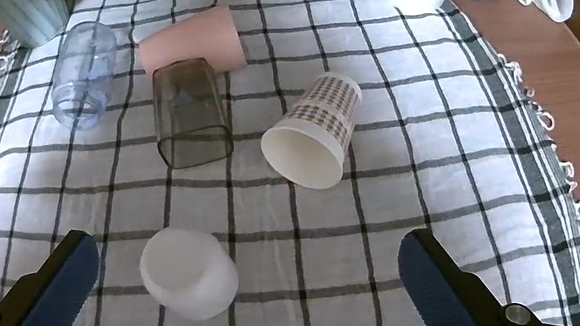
If the patterned paper cup at (305, 144) were in the middle of the frame, which direction, left or right, would the camera turn to put the white cup at (188, 272) there instead?
Answer: Left
If the image were flipped top-to-bottom, would the white cup at (188, 272) lie to the left or right of the patterned paper cup at (305, 144)?
Answer: Left
